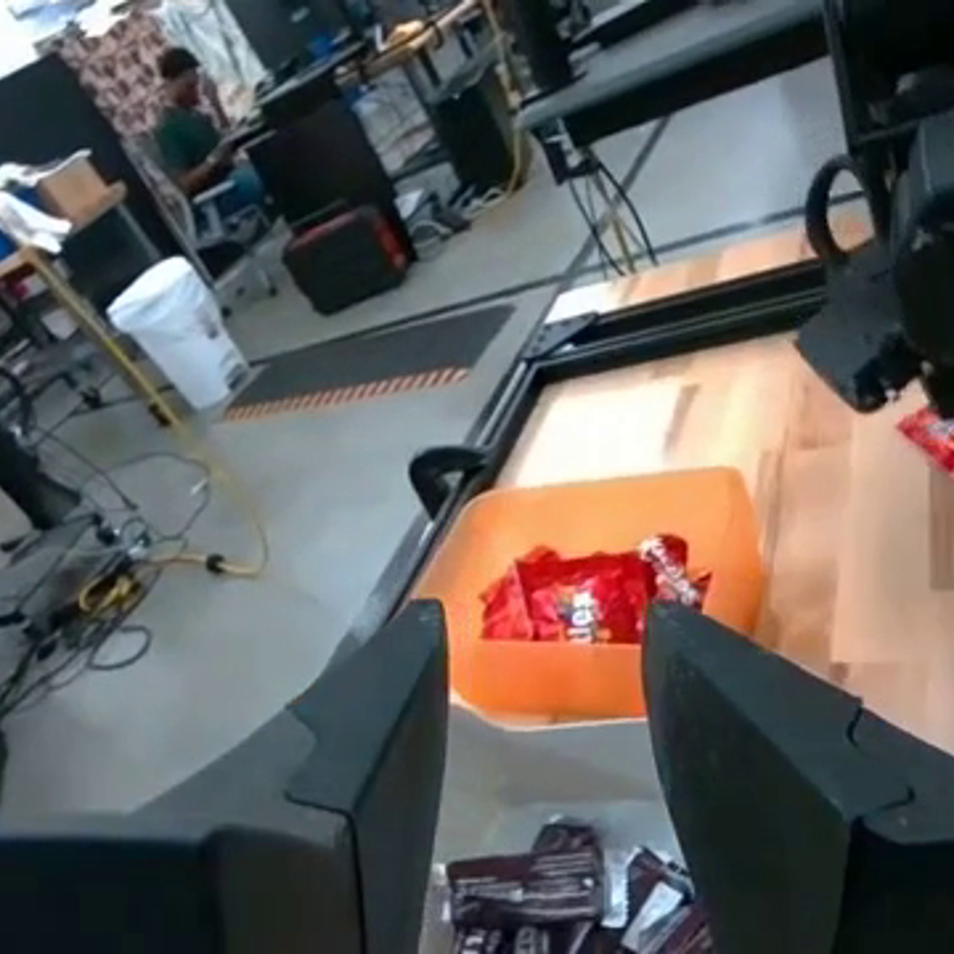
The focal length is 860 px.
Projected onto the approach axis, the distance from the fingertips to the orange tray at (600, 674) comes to 262 mm.
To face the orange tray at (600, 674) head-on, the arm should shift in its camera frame down.
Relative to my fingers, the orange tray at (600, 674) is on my right.
